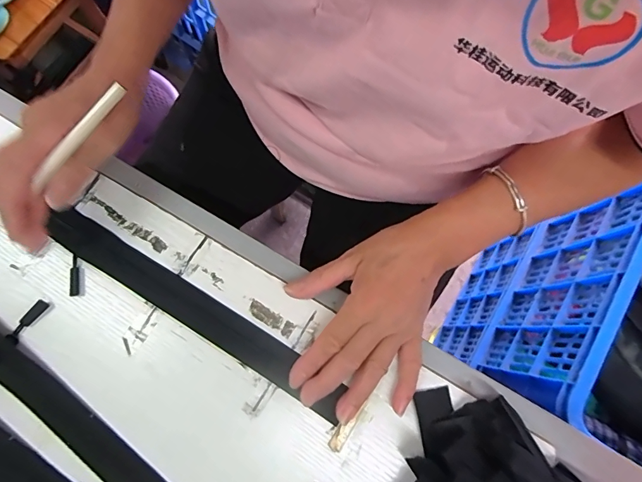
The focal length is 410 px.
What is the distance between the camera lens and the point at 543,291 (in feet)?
2.351

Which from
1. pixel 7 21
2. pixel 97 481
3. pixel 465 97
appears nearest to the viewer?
pixel 465 97

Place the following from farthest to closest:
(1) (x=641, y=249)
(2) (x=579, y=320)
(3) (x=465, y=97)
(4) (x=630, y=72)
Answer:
(2) (x=579, y=320), (1) (x=641, y=249), (3) (x=465, y=97), (4) (x=630, y=72)

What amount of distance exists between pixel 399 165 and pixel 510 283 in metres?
0.584

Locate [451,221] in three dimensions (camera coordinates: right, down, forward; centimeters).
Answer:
(10.7, -1.6, 34.2)

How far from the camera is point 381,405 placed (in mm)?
338

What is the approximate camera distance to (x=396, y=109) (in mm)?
277

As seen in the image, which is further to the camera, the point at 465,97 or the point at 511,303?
the point at 511,303

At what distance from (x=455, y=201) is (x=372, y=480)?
0.233 m

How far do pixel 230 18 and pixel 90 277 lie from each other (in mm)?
235

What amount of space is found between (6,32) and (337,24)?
2.553 feet

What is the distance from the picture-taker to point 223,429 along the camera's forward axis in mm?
329

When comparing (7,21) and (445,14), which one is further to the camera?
(7,21)

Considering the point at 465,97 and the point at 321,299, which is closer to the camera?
the point at 465,97

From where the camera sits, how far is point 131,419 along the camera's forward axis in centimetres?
32.4

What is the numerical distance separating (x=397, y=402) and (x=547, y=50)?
0.858 ft

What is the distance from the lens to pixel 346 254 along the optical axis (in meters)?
0.352

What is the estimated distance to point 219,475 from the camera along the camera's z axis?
32.3 cm

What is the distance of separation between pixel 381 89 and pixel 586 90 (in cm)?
11.3

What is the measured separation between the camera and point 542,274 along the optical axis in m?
0.764

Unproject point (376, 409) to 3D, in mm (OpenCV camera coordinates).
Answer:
(44, 136, 338)

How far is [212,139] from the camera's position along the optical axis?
1.619 feet

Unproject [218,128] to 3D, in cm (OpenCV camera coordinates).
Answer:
(-12.4, -13.6, 49.3)
